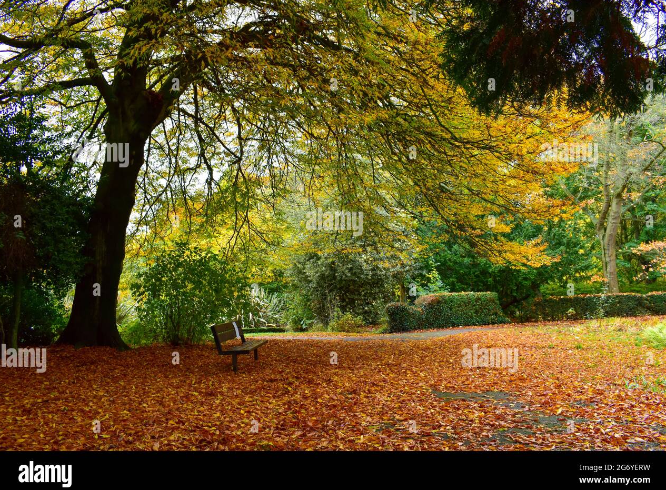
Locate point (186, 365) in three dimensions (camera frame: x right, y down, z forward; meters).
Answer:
(-2.33, 1.91, 7.31)

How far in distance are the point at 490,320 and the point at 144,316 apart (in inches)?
591

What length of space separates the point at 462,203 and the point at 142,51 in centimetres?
632

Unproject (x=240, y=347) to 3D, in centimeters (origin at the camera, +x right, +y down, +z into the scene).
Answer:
(-142, 157, 708)

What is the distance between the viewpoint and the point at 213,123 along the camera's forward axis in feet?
34.3

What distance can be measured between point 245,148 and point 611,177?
1618cm

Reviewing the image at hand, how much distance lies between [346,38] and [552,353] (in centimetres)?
703

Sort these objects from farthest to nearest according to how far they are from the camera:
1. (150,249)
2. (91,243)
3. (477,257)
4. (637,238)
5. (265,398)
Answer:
(637,238) > (477,257) > (150,249) > (91,243) > (265,398)

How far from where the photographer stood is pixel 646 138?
805 inches

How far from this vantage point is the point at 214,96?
22.1 feet

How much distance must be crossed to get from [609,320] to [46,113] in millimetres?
16724

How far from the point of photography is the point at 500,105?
3724mm

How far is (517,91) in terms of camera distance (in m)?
3.34

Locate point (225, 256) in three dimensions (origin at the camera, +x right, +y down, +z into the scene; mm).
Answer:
(-2333, 240, 9982)

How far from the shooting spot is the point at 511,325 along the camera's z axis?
1817 cm

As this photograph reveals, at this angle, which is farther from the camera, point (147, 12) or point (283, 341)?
point (283, 341)

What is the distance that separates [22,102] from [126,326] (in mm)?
5669

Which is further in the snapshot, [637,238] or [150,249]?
[637,238]

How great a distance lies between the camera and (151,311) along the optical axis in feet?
29.7

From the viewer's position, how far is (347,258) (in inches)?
680
